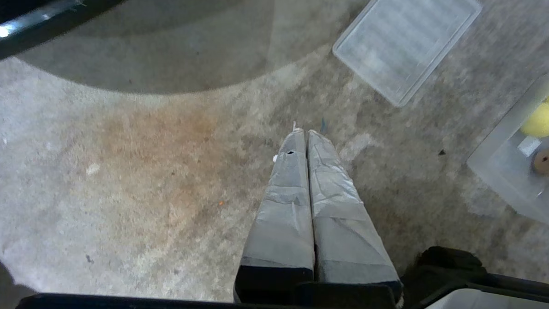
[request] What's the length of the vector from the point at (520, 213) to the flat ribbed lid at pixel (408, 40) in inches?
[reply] 16.3 inches
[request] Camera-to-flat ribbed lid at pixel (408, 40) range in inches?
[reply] 23.7 inches
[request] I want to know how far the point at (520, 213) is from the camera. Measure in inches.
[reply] 23.4 inches
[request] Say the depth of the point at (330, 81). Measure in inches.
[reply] 23.5 inches
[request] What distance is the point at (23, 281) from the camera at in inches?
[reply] 22.3 inches
